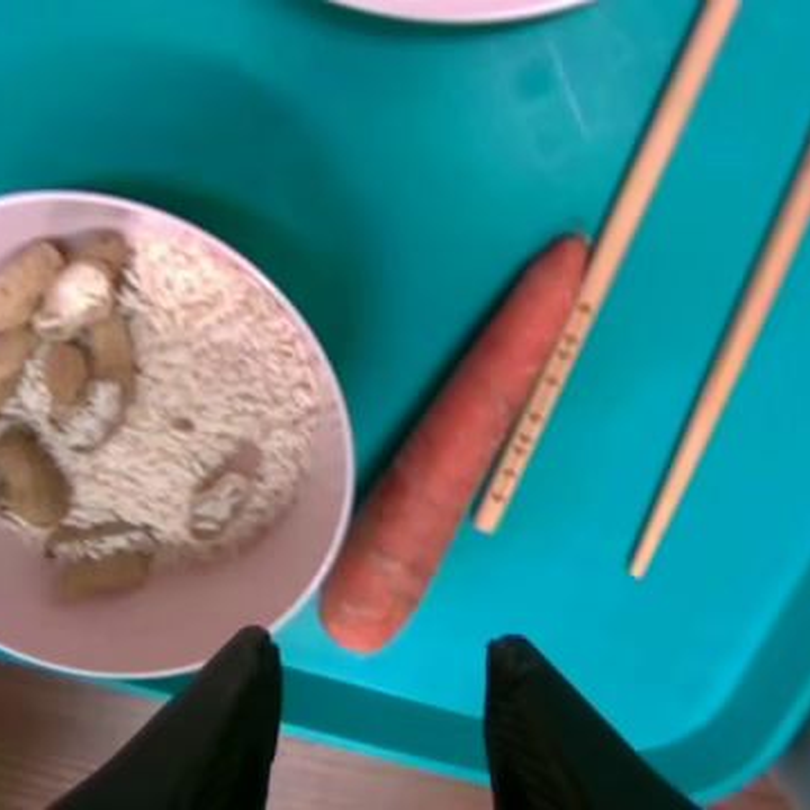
Teleop check — nudging the hand 0.04 m forward, would it still be short of the orange carrot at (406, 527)?
A: No B: Yes
B
What is the remaining forward travel for the fingers to reach the bowl at (145, 633)?
A: 0.115 m B: 0.076 m
B
How much lateral travel brings the tool tip in line with the bowl at (145, 633)?
A: 0.063 m to the right B: 0.063 m to the left
B
